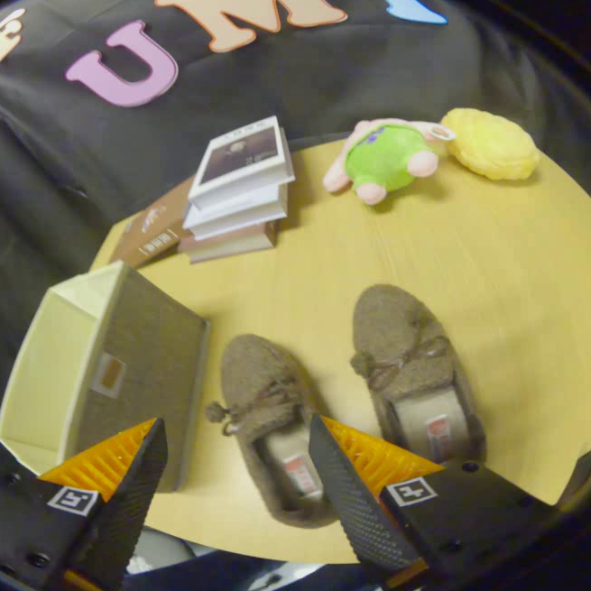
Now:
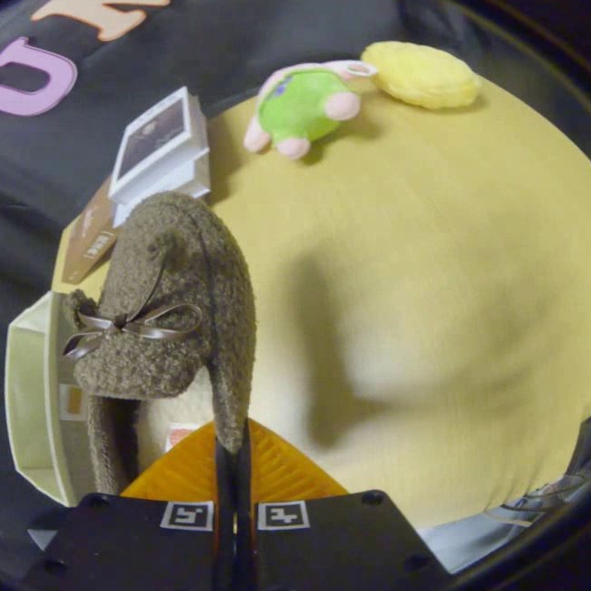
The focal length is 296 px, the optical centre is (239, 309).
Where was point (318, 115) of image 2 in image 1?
[400, 168]
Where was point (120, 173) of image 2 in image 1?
[202, 180]
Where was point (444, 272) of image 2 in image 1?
[483, 324]
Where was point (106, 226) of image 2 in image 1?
[174, 226]
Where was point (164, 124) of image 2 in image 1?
[254, 146]
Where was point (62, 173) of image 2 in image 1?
[131, 171]
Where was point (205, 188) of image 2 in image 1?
[283, 212]
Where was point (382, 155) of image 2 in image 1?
[445, 216]
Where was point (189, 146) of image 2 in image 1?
[276, 171]
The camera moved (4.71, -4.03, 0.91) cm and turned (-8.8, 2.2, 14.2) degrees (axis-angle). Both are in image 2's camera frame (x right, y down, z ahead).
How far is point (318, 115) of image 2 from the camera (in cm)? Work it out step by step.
Match in image 1: (400, 168)
Lens distortion: too large to triangulate
Depth by eye ≈ 26.4 cm
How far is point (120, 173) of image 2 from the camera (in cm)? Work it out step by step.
Match in image 1: (202, 180)
Lens distortion: too large to triangulate
Depth by eye ≈ 41.0 cm
